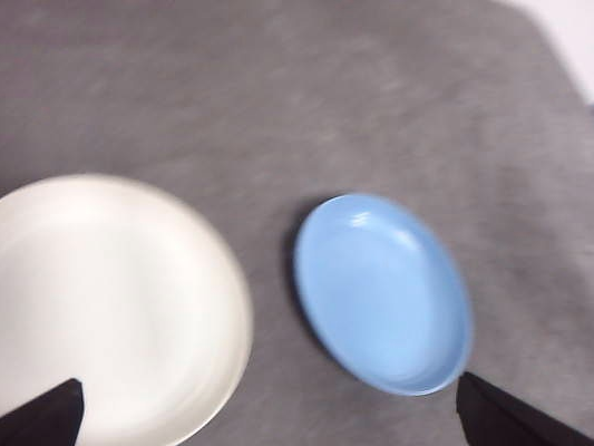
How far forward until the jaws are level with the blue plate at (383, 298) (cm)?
around 34.6 centimeters
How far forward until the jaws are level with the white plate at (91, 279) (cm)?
around 23.8 centimeters
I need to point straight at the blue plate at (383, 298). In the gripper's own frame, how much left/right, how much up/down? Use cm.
right 10.7 centimeters / down 12.9 centimeters
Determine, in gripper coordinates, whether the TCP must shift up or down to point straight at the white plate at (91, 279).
down
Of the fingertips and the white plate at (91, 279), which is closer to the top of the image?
the white plate at (91, 279)
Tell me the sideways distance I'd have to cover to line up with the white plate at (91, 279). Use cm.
left 13.2 centimeters
